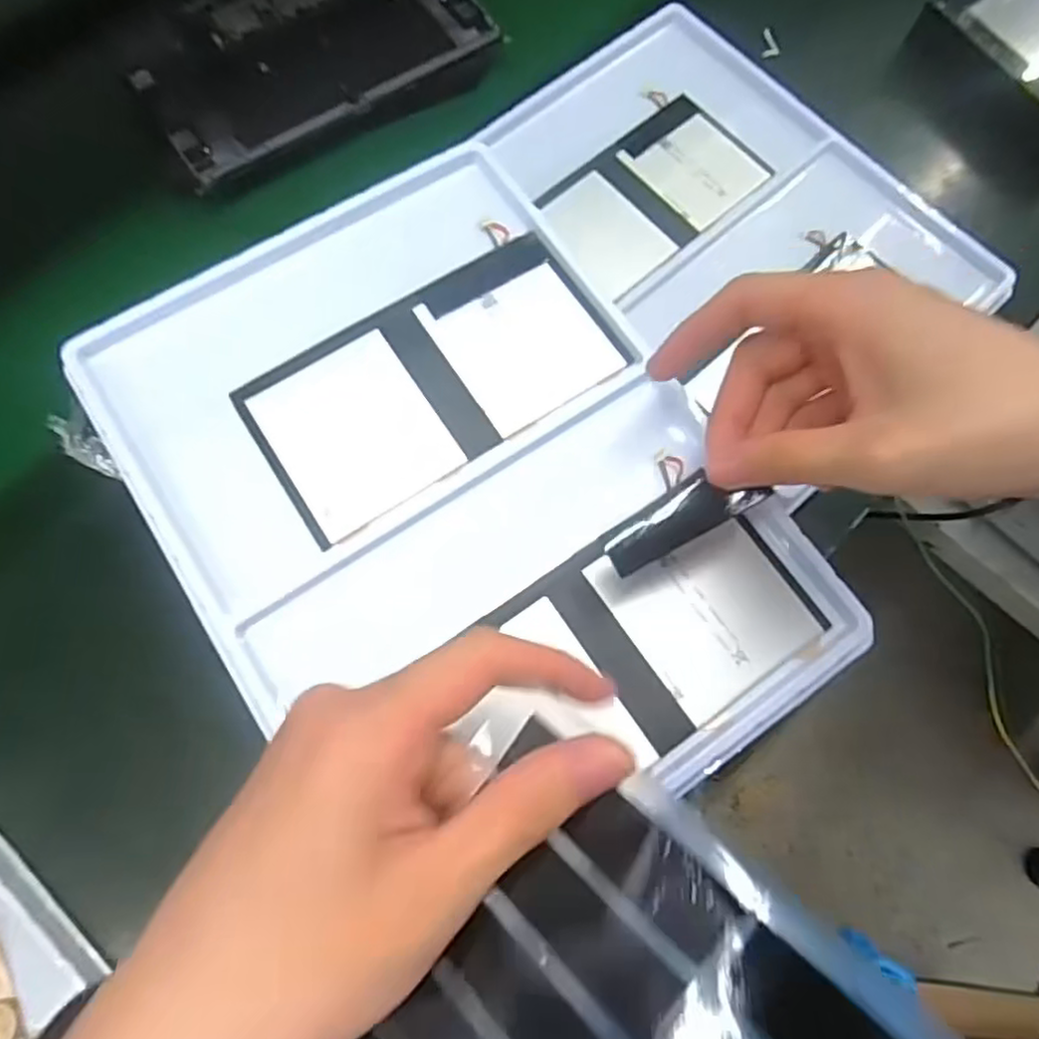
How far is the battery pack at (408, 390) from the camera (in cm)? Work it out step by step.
Opposite edges: (276, 478), (581, 291)
True size ≈ 17.3 cm
Size in pixels = √((581 - 276)² + (478 - 291)²) = 358 px
Focal length ≈ 700 px
Depth = focal length · true size / size in pixels = 700 · 17.3 / 358 = 33.8 cm
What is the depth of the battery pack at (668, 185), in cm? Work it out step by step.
Opposite edges: (573, 258), (728, 134)
True size ≈ 13.8 cm
Size in pixels = √((728 - 573)² + (258 - 134)²) = 198 px
Depth = focal length · true size / size in pixels = 700 · 13.8 / 198 = 48.8 cm
